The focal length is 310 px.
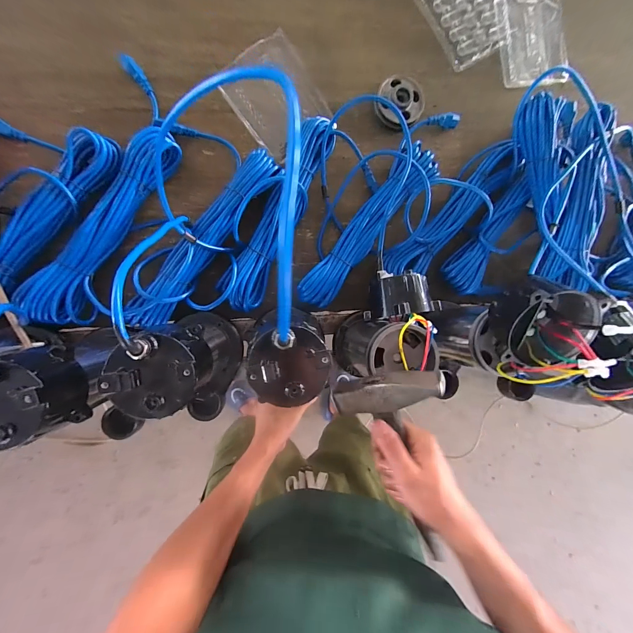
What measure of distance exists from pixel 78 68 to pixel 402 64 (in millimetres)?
563

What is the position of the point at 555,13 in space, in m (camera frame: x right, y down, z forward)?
(0.461, -0.584, 0.594)

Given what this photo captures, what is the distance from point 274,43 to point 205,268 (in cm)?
38.8

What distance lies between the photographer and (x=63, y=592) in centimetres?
128.7

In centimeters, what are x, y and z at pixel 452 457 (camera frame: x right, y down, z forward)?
(63.9, 66.5, 144.9)

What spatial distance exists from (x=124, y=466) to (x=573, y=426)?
2.138 m

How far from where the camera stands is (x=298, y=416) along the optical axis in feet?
1.597

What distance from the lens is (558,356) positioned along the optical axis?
1.158ft

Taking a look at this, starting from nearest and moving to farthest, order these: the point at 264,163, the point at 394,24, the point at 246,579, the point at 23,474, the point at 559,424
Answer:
the point at 246,579 < the point at 264,163 < the point at 394,24 < the point at 23,474 < the point at 559,424

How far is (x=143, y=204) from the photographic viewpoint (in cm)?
51.4

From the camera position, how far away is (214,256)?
50.8 cm

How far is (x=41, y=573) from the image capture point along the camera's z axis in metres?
1.315

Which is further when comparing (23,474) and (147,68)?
(23,474)

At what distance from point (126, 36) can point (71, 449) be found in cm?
144.0

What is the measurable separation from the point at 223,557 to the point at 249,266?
15.05 inches

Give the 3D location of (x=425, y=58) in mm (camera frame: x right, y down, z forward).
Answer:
(213, -503, 599)

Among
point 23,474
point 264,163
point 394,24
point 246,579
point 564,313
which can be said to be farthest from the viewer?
point 23,474

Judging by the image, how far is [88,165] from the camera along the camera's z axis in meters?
0.470

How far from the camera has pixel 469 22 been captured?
0.589 metres

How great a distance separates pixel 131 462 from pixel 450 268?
1401 millimetres

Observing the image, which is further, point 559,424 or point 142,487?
point 559,424

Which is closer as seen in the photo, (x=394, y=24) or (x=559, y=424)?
(x=394, y=24)

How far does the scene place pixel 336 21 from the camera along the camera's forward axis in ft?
1.871
